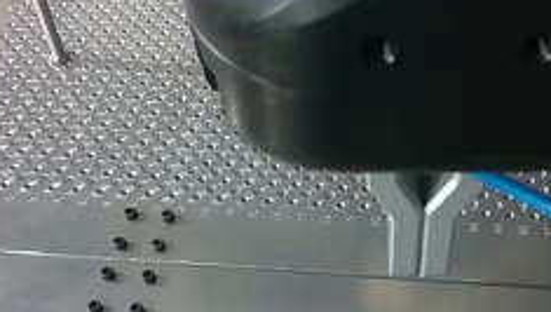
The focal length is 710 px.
How far is the surface at 153,85 from me, looking through this camera? Answer in cm. Digits only.
71.2

Is the surface at 540,216 farther from the camera than the surface at 26,99, or is it the other way around?
surface at 26,99

How far away does the surface at 137,240 sit from the point where this was shot? Answer in cm. Digits only.
57.4

What depth would a depth sensor at the camera report for the surface at 500,238? Answer in cm. Digits only.
54.8

Is the surface at 113,179 less than 100 cm out from the lens?
Yes

Determine whether the surface at 205,184 is located at a distance greater than 35 cm from the camera.
Yes

Taking depth into account, what's the distance between the surface at 500,238 and the surface at 26,99? Answer in cm. Digits only.
45.1

